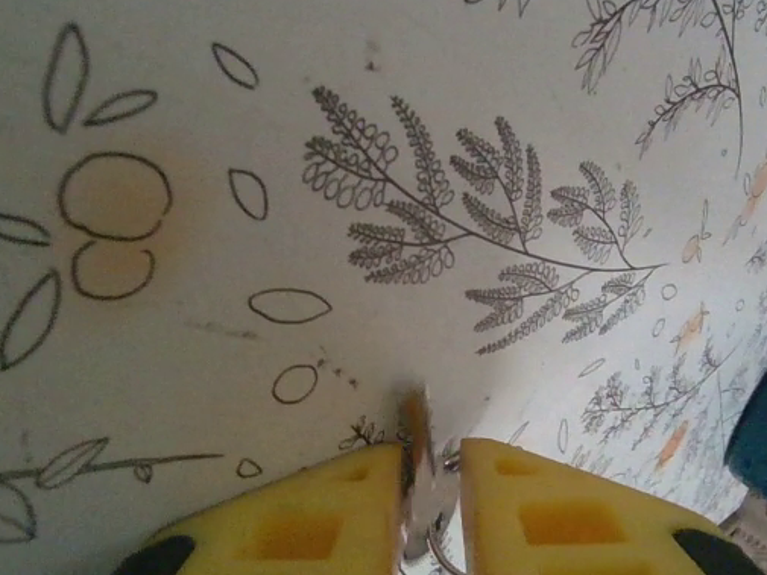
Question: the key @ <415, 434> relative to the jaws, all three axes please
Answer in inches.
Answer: Left by 0.1 inches; up by 0.2 inches; forward by 0.1 inches

